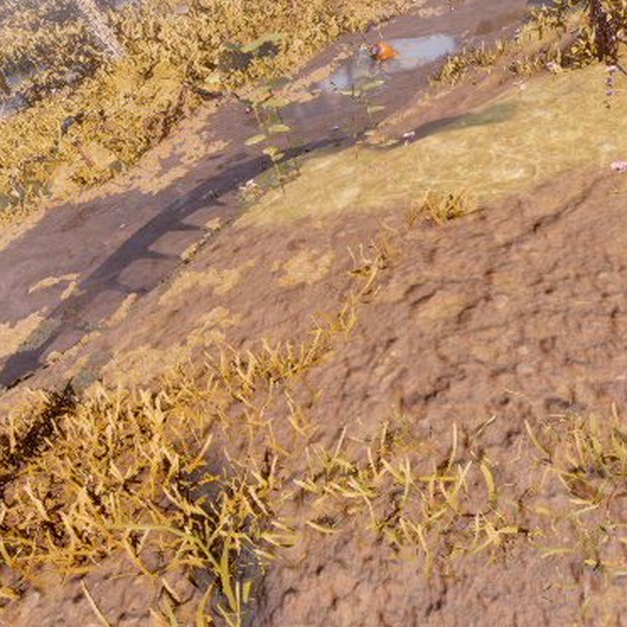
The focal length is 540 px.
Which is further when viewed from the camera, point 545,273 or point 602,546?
point 545,273

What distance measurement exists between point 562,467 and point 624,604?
3.21 ft

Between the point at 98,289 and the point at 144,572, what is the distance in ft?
21.3

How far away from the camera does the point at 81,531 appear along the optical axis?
14.8ft

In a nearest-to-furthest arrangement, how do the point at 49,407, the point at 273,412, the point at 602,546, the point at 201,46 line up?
the point at 602,546 < the point at 273,412 < the point at 49,407 < the point at 201,46

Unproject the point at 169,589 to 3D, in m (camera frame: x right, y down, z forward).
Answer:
(-1.02, 1.97, 3.80)

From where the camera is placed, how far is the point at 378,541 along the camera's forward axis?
3.85 m

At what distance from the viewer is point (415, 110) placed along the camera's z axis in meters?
11.0

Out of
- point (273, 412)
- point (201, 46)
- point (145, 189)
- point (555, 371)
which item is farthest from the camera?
point (201, 46)

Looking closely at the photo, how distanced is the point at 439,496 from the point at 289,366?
206 centimetres

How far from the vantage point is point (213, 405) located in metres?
5.57

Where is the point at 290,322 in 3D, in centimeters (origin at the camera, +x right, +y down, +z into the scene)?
(-25, 12, 624)

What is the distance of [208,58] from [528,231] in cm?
1554

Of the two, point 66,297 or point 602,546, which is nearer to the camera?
point 602,546

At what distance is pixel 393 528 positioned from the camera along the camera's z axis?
389 cm

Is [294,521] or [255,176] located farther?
[255,176]

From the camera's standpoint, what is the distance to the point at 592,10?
9616 mm

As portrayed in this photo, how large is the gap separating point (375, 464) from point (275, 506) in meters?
0.89

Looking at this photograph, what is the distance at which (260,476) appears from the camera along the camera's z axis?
441cm

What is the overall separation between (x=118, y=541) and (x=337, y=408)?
6.93 ft

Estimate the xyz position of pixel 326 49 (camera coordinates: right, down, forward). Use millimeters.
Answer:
(444, -8428, 17730)

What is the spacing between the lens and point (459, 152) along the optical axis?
811 cm

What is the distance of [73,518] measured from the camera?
4.69 metres
